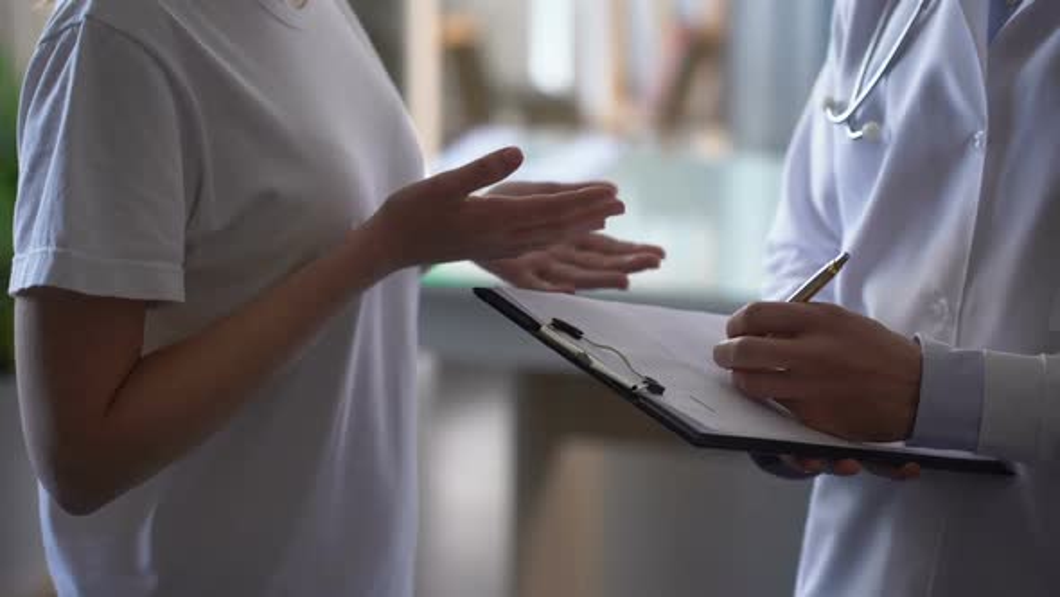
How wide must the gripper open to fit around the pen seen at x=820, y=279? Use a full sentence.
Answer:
In reality, the pen seen at x=820, y=279 is 1.1 centimeters wide.
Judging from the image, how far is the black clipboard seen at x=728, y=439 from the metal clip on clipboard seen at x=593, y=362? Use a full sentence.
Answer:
The metal clip on clipboard seen at x=593, y=362 lies at a distance from the black clipboard seen at x=728, y=439 of about 11.2 centimeters.
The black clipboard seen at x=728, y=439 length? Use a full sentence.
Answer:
In real life, the black clipboard seen at x=728, y=439 is about 35.3 centimeters long.
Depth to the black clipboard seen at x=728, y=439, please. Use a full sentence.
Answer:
Measured from the camera, the black clipboard seen at x=728, y=439 is 101.9 centimeters away.
